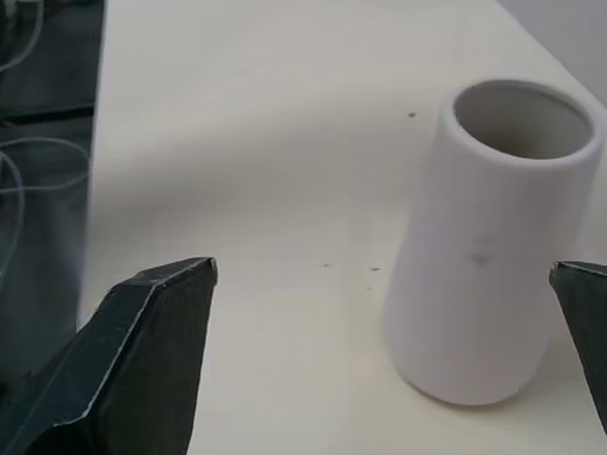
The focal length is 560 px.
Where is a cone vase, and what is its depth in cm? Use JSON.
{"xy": [489, 242], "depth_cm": 20.3}
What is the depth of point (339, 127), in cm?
42.3
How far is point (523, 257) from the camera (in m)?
0.206
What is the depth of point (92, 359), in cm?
6.3
